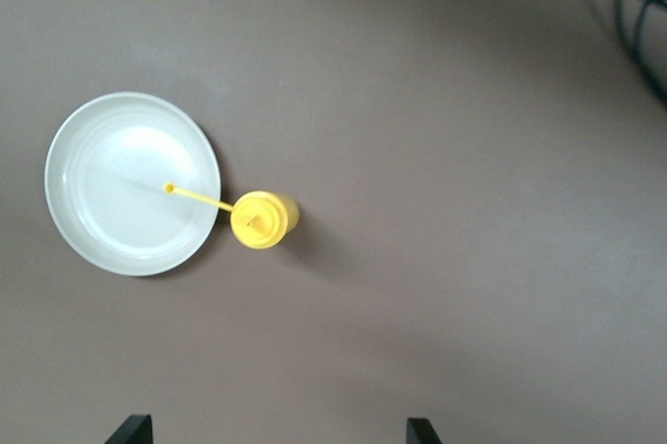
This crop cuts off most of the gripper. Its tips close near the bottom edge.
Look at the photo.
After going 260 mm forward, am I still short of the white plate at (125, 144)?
Yep.
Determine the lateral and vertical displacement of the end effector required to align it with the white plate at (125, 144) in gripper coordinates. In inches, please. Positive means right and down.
[-7.7, -6.4]
